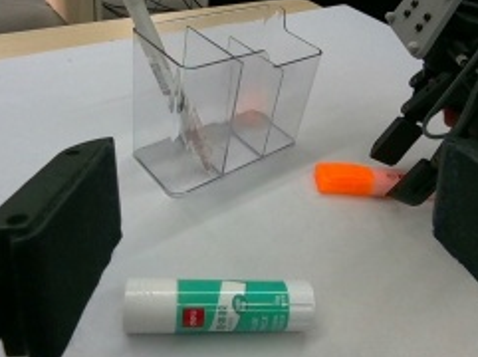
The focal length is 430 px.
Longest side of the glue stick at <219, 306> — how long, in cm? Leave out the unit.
9.5
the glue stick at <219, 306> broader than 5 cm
No
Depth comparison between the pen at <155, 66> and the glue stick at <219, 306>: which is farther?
pen
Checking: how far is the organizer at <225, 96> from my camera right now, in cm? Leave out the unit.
26.9
